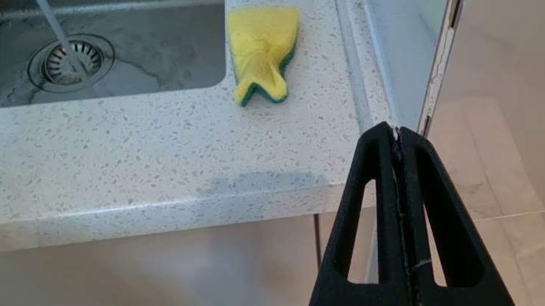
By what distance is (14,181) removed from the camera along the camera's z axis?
35.2cm

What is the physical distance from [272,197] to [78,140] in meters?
0.148

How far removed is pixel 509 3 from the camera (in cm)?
17.7

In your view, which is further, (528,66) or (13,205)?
(13,205)

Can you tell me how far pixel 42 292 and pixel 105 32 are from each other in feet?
1.425

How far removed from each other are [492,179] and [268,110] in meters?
0.173

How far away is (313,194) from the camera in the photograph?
1.091 ft

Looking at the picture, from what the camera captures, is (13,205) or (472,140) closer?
(472,140)

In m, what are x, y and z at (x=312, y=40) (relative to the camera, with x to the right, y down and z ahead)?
(0.034, -0.097, 0.410)

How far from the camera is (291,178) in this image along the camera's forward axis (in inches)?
13.14

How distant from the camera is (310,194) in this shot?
333 millimetres

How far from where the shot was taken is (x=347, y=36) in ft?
1.281

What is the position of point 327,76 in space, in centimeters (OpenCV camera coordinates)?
(4.4, -6.2, 38.4)

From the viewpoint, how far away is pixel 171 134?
0.363 metres

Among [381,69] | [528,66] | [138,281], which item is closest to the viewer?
[528,66]

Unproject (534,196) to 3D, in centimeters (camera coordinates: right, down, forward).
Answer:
(17.8, 3.0, 30.1)

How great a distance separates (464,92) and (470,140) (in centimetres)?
4.3

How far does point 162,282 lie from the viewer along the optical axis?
17.77 inches

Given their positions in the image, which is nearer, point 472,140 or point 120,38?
point 472,140

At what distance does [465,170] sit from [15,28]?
0.728m

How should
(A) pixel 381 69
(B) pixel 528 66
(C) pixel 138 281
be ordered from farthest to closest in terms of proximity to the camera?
(C) pixel 138 281 > (A) pixel 381 69 > (B) pixel 528 66

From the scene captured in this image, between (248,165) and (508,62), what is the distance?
0.635ft

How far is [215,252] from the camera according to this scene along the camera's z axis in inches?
15.85
